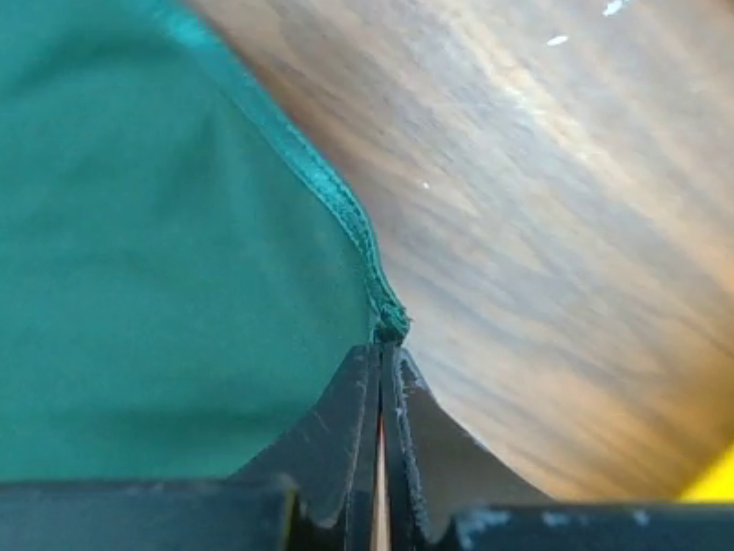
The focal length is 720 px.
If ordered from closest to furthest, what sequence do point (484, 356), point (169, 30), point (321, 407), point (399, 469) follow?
point (399, 469) < point (321, 407) < point (169, 30) < point (484, 356)

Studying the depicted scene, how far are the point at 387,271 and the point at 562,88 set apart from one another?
0.273 ft

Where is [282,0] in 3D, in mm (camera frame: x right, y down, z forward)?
(-26, -84, 221)

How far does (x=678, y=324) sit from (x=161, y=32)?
0.657 ft

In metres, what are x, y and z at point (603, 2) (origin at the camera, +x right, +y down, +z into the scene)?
(0.074, -0.085, 0.222)

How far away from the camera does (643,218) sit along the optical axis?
24.3 centimetres

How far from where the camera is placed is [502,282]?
25.0 cm

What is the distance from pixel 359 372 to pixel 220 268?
0.123 metres

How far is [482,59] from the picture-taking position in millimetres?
227

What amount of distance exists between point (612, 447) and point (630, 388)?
25mm

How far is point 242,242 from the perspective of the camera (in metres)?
0.234

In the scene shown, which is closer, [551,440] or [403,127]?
[403,127]

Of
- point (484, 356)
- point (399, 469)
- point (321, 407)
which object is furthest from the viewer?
point (484, 356)

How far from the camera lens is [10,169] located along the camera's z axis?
22.6 centimetres

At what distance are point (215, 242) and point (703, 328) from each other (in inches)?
6.88

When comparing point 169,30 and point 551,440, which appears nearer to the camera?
point 169,30

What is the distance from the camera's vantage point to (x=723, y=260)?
0.815 feet

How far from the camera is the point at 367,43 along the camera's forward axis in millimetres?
225

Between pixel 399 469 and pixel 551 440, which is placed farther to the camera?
pixel 551 440

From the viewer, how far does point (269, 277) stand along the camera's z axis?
23.6 centimetres

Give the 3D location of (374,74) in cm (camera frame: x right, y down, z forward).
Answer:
(0.2, -6.4, 22.8)

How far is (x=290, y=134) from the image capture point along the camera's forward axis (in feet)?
0.760

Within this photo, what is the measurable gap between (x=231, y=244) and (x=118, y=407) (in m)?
0.070
